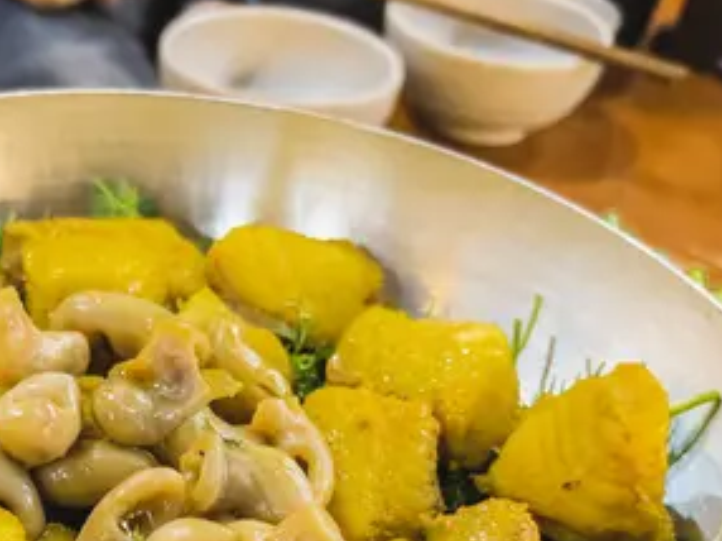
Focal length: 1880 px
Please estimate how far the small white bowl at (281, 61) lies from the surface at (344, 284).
approx 24.9 cm
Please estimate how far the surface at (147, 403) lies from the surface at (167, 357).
approx 1.5 cm
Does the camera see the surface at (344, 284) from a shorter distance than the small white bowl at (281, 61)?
yes
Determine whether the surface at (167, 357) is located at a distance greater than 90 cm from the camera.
no
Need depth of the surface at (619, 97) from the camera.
The surface at (619, 97) sits about 95.0 cm away.
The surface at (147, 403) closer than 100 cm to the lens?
yes
